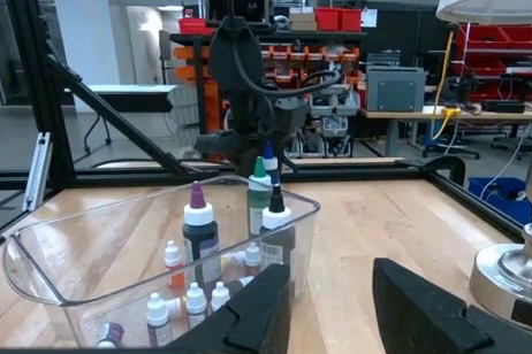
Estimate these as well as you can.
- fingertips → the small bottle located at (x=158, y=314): 176 millimeters
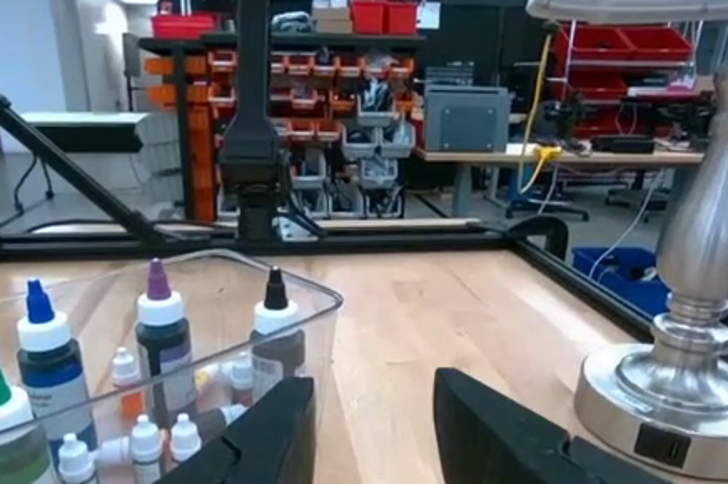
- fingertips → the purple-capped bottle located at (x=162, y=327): 234 millimeters
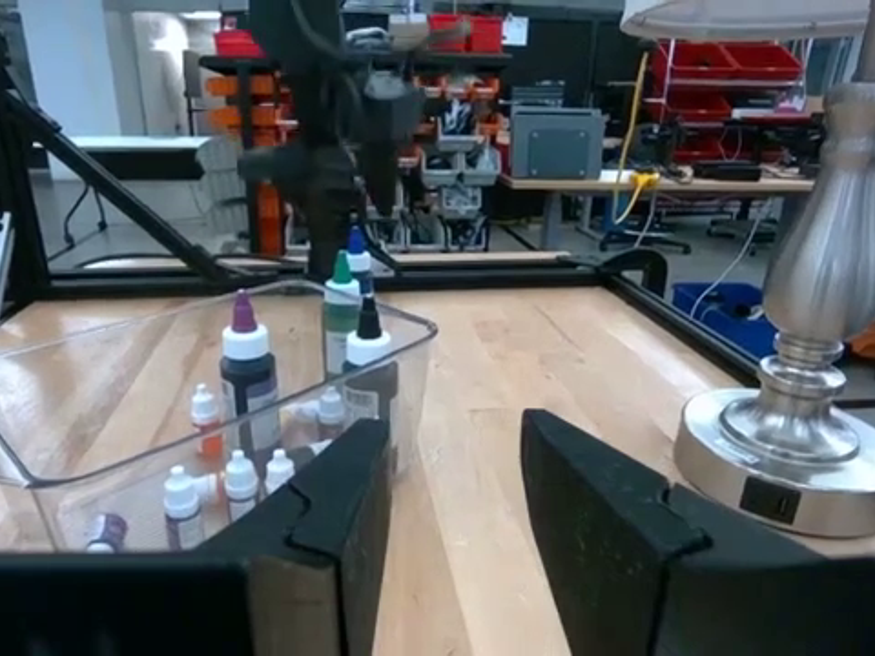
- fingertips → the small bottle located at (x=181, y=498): 180 millimeters
